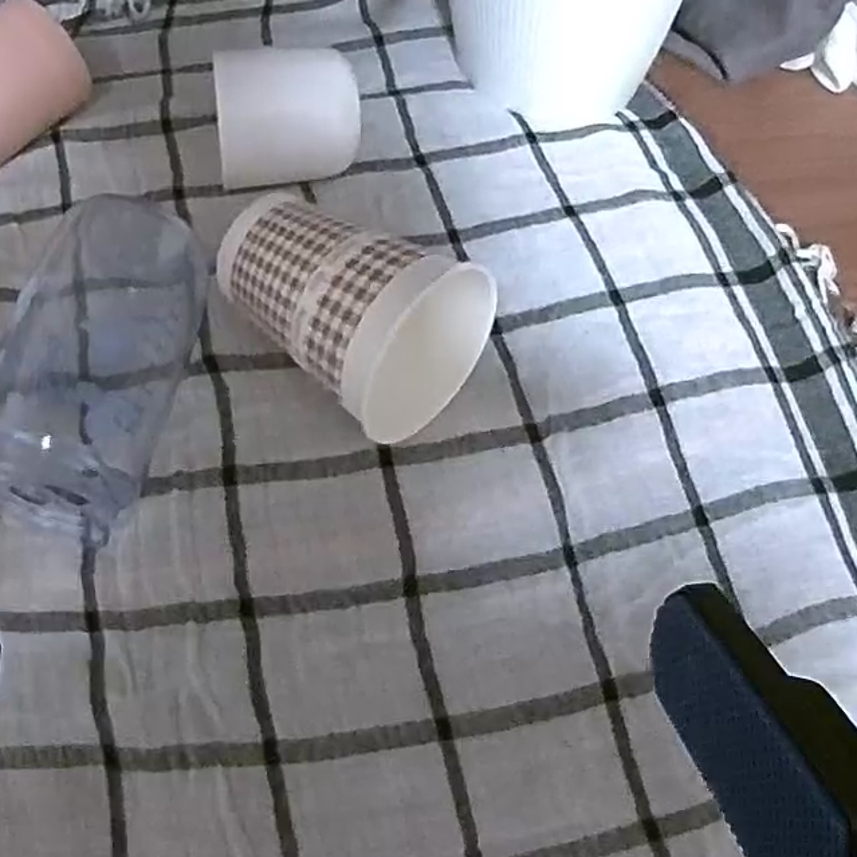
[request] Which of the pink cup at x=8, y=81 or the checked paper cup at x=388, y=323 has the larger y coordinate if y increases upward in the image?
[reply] the pink cup
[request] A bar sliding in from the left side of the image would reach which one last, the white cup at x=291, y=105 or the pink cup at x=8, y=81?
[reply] the white cup
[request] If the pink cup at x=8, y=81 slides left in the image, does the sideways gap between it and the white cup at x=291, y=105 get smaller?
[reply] no
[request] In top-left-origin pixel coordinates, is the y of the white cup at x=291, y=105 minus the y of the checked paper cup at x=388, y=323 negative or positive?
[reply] negative
